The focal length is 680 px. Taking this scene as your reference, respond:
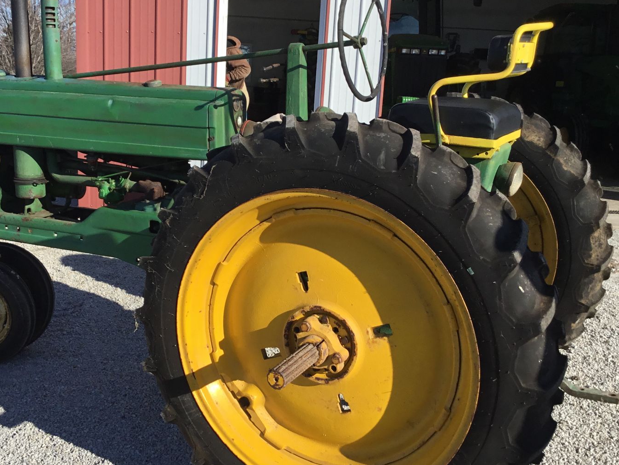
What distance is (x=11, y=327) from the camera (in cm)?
320

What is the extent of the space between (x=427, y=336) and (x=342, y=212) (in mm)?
444

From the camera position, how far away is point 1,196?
3339mm

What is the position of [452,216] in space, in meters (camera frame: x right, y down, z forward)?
(0.37, -0.04, 1.81)

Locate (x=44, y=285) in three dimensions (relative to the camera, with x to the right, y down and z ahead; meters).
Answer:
(-1.39, 0.28, 3.46)

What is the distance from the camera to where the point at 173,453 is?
8.54 feet

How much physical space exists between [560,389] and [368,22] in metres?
5.83

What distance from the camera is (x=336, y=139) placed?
193 cm

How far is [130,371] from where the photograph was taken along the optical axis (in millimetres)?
3274

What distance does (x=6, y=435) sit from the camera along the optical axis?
2.64 m

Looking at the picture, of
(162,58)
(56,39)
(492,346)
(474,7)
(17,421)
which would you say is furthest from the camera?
(474,7)

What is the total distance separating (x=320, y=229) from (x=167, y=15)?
5.26 meters

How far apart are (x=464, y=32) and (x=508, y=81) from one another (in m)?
5.64

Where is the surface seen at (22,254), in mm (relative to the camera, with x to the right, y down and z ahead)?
(-1498, 114, 3440)

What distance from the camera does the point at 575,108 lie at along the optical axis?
1171 centimetres

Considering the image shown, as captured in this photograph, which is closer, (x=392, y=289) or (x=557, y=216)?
(x=392, y=289)

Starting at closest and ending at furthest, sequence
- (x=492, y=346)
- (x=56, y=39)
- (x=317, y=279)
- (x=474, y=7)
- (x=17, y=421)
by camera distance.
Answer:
(x=492, y=346) < (x=317, y=279) < (x=17, y=421) < (x=56, y=39) < (x=474, y=7)

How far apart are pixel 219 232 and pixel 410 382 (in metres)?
0.74

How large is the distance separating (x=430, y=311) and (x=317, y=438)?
23.2 inches

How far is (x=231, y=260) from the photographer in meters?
2.19

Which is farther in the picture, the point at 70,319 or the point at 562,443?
the point at 70,319

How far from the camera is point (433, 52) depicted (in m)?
9.86

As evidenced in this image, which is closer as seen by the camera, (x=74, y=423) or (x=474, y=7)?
(x=74, y=423)
